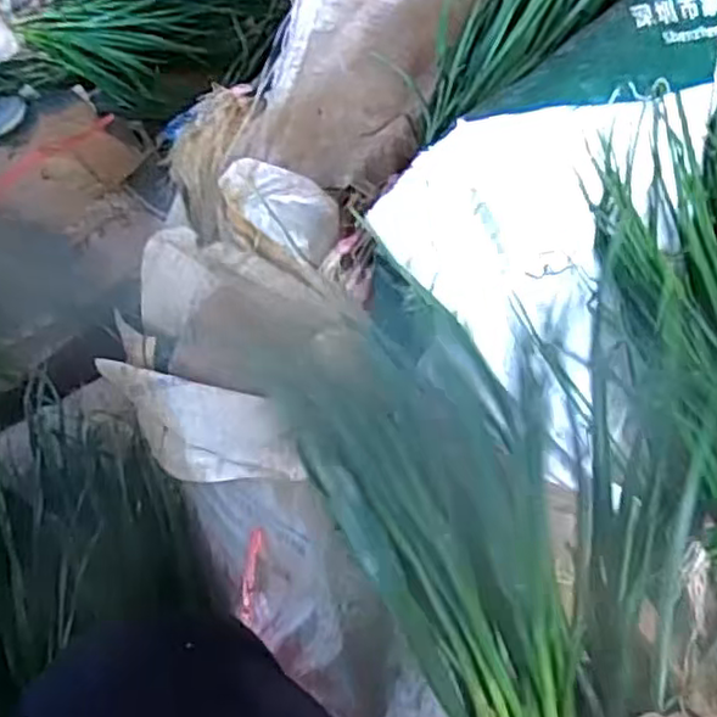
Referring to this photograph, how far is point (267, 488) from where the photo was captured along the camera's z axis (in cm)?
62.8

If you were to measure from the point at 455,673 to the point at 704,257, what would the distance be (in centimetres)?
35.6

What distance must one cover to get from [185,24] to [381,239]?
1.06 meters

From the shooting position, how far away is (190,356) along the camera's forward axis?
711 millimetres

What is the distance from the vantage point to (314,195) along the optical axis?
2.427 ft

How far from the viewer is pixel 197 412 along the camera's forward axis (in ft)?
2.22

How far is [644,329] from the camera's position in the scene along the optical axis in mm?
580

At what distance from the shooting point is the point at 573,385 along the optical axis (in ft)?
1.86

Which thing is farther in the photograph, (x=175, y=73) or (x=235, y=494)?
(x=175, y=73)

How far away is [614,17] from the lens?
636 mm

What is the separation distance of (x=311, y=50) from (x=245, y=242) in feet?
0.83

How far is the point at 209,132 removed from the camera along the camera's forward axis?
1009 millimetres

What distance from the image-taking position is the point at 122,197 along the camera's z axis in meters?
1.16

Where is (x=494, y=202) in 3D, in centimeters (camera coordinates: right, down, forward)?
(10.5, -12.0, 60.3)

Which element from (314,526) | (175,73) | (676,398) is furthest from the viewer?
(175,73)

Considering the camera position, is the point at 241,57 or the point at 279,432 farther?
the point at 241,57

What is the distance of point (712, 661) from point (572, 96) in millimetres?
416

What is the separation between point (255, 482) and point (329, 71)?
1.549 ft

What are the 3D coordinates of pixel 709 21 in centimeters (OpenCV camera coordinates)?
(29.3, -28.2, 65.2)

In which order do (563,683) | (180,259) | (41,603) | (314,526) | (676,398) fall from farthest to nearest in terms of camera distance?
(180,259)
(41,603)
(314,526)
(676,398)
(563,683)

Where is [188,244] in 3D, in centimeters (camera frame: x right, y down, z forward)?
(-17.2, -11.6, 80.0)

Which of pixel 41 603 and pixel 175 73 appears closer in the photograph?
pixel 41 603

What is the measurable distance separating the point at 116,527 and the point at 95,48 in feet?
3.13
